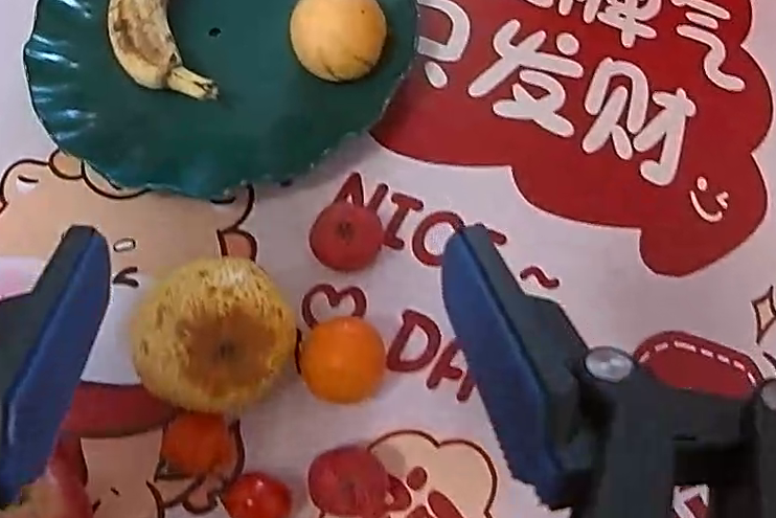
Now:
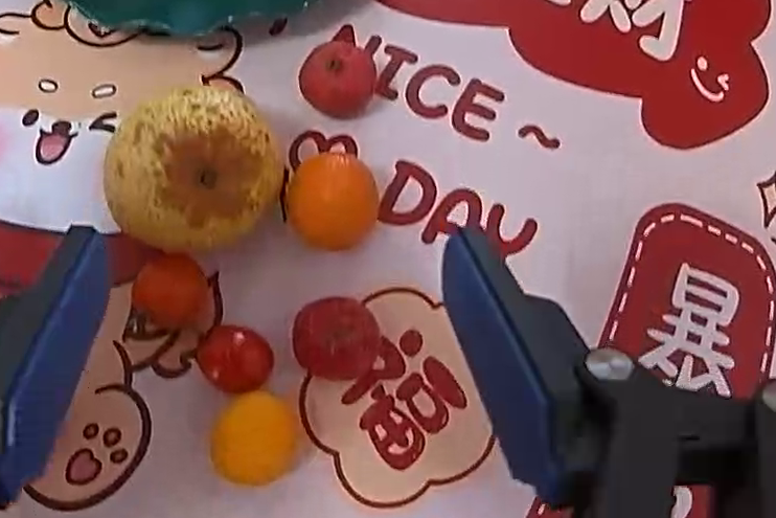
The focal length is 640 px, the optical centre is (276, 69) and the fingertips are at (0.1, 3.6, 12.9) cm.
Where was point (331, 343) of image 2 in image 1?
[343, 486]
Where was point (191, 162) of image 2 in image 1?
[210, 342]
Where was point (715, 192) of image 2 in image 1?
[710, 315]
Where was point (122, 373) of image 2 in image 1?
[155, 509]
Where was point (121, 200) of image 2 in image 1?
[147, 371]
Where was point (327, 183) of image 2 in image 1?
[337, 350]
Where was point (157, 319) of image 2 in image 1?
[185, 464]
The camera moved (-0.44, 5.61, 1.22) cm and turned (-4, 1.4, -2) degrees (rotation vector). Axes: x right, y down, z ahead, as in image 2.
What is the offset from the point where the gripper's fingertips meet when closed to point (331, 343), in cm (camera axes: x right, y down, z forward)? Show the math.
In image 1: (343, 486)
Lens distortion: too large to triangulate
Estimated depth ~ 21.7 cm
Right of the camera ~ 2.0 cm
Down from the camera ~ 9.9 cm
From the fingertips = (right, down, depth) - fingertips = (2.0, 9.9, 21.7) - (0.1, 3.6, 12.9) = (1.9, 6.3, 8.8) cm
Between the fingers? no
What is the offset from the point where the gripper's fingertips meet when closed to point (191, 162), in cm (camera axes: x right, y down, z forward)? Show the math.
In image 1: (210, 342)
Lens distortion: too large to triangulate
Estimated depth ~ 23.1 cm
Right of the camera = (x - centre x) * depth / focal length = (191 - 276) * 23.1 / 640 = -3.1 cm
Down from the camera = (y - centre y) * depth / focal length = (162 - 69) * 23.1 / 640 = 3.4 cm
From the fingertips = (right, down, depth) - fingertips = (-3.1, 3.4, 23.1) - (0.1, 3.6, 12.9) = (-3.2, -0.2, 10.2) cm
Between the fingers? no
